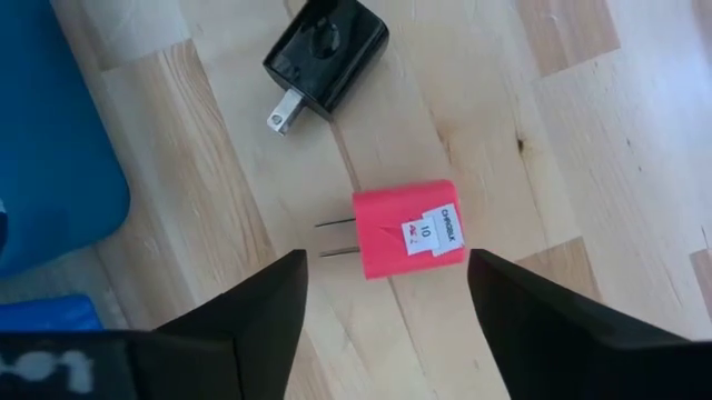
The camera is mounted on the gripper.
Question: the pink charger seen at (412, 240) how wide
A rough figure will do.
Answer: 37 mm.

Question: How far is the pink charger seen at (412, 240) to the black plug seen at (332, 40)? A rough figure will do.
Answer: 77 mm.

